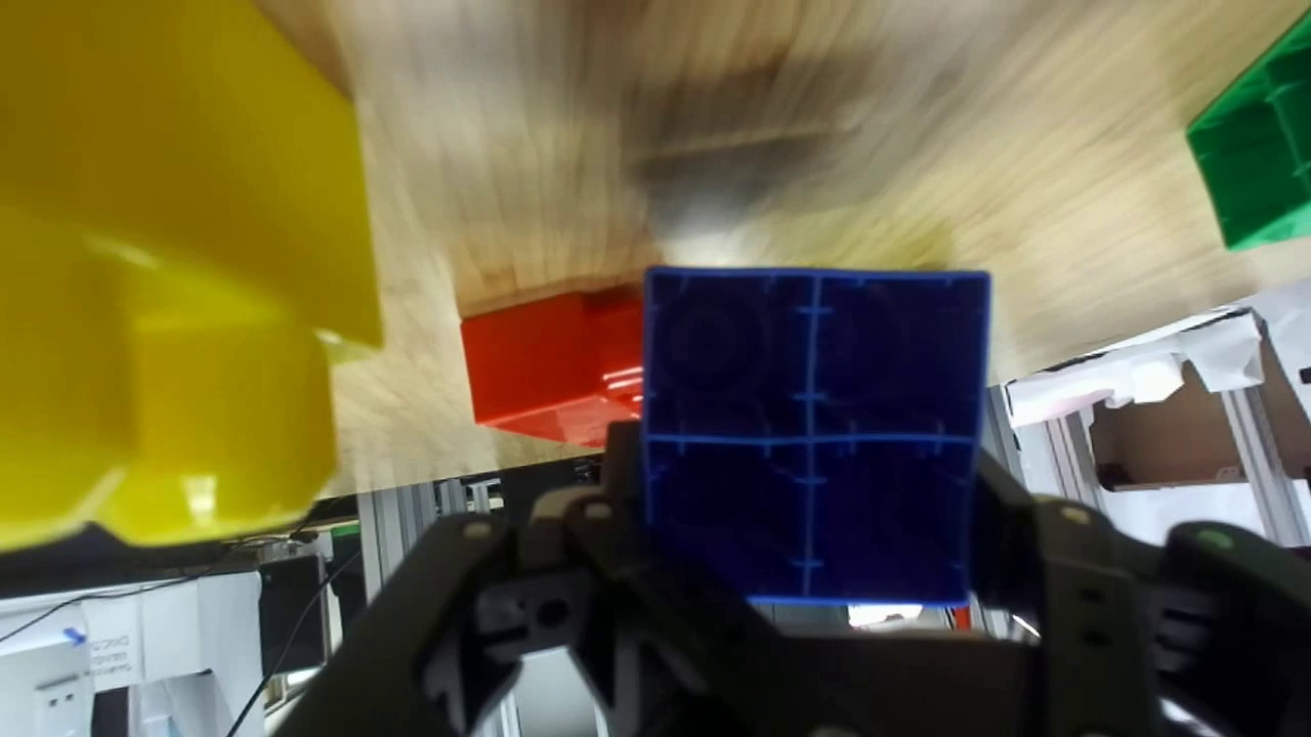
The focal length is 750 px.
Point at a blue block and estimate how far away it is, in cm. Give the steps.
Location: (812, 380)
Edge pixels: (644, 433), (977, 439)
Apparent span = √((977 - 644)² + (439 - 433)²) = 333 px
Physical span ≈ 5.8 cm
Depth = focal length · physical span / apparent span = 750 · 5.8 / 333 = 13.1 cm
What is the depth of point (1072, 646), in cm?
8.4
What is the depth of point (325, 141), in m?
0.10
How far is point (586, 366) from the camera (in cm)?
20.8
